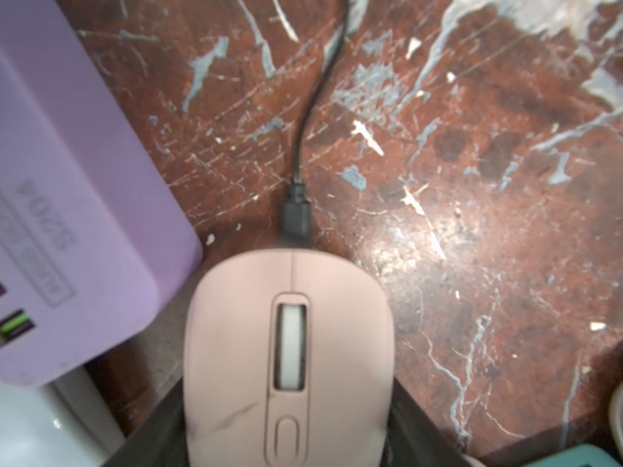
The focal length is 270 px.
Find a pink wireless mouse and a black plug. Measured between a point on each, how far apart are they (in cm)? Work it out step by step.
Pink wireless mouse: pixel (290, 340), depth: about 6.6 cm
Black plug: pixel (295, 207), depth: about 8.0 cm
Difference in the image plane: about 3.2 cm
Depth difference = 8.0 - 6.6 = 1.4 cm
Straight-line distance = sqrt(difference in the image plane^2 + depth difference^2) = sqrt(3.2^2 + 1.4^2) = 3.5 cm
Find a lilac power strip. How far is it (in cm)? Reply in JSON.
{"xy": [56, 249], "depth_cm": 5.7}
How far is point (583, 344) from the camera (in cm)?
9.7
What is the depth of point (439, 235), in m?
0.088
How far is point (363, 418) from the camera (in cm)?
6.6
